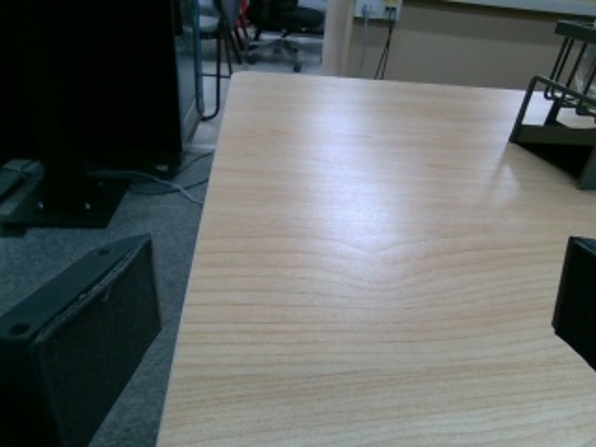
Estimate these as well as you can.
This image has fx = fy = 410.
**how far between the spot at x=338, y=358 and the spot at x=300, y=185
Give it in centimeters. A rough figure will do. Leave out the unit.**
14

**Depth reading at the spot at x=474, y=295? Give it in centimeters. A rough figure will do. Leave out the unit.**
19

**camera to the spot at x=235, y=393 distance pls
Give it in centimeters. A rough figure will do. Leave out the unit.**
14

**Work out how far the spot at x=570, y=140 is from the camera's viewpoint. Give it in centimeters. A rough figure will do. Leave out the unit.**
30

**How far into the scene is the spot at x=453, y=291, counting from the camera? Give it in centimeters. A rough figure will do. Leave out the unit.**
19

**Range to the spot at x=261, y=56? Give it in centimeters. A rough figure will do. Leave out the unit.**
334

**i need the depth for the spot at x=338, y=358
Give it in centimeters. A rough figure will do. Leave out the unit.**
16

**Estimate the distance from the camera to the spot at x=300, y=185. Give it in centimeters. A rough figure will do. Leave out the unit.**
27

